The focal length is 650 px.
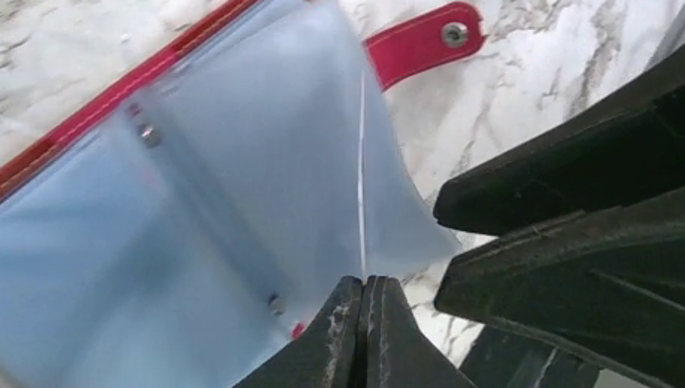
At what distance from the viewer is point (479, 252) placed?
0.490ft

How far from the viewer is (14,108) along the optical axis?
16.6cm

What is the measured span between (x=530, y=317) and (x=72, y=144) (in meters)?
0.122

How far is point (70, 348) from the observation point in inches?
6.63

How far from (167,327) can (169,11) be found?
0.091m

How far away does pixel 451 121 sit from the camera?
291mm

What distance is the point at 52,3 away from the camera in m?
0.171

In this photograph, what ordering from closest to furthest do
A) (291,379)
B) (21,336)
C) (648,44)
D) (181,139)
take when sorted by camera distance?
1. (291,379)
2. (21,336)
3. (181,139)
4. (648,44)

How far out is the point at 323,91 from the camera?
0.645 feet

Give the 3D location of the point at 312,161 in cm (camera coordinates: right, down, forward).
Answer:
(-0.9, -1.0, 20.0)

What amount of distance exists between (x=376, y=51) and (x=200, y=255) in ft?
0.337

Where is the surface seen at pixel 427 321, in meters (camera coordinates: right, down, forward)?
(0.038, 0.057, 0.286)

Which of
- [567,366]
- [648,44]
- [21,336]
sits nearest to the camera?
[21,336]

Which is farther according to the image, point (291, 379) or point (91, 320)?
point (91, 320)

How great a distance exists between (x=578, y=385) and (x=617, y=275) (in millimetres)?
282

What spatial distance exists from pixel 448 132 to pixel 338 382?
8.57 inches

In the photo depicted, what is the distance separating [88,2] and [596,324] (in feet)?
0.505

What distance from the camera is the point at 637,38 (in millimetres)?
437

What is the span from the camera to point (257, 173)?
0.197 metres

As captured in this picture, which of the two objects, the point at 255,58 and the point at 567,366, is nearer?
the point at 255,58

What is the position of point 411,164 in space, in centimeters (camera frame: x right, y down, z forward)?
(2.9, -1.2, 27.1)

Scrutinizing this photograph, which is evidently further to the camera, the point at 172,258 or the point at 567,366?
the point at 567,366

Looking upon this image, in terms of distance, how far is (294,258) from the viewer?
0.689 feet
